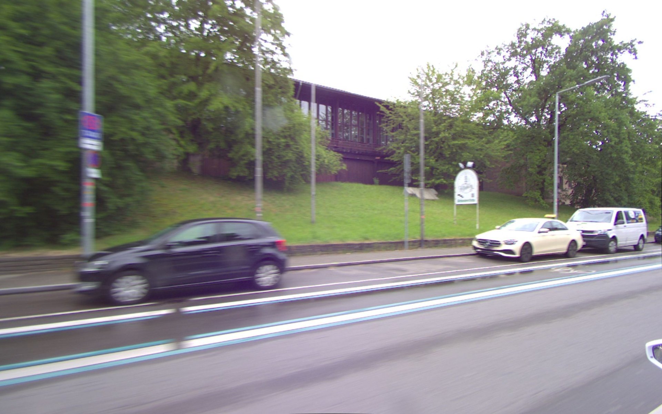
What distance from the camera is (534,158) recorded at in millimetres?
30694

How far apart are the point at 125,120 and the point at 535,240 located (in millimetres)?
13680

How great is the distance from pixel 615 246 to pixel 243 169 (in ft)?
61.8

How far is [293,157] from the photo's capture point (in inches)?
857

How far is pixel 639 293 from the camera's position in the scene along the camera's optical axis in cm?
647

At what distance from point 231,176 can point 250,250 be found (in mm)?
15238

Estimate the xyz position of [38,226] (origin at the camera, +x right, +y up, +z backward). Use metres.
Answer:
(-8.28, -0.46, -9.52)

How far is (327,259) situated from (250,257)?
154 inches

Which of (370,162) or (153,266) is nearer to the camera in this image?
(153,266)

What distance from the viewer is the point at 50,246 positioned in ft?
29.7

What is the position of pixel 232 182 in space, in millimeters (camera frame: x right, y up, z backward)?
(-5894, 1518, -19873)

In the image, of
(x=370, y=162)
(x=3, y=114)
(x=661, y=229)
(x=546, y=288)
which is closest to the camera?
(x=546, y=288)

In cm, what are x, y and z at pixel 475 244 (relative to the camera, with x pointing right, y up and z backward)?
(522, -122, -1246)

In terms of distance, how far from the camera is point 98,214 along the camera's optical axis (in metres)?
9.63

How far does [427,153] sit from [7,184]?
27.3m

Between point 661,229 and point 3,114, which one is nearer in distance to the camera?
point 3,114

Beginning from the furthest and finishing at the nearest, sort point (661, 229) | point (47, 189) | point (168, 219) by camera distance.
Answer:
point (661, 229) → point (168, 219) → point (47, 189)

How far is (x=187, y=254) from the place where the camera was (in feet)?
20.7

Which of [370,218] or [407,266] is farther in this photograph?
[370,218]

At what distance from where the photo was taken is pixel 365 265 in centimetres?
1013

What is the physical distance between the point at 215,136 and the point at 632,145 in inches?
1371

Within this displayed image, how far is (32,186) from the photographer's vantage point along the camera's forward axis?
9.62 metres

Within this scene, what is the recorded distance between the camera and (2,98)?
7.96 m
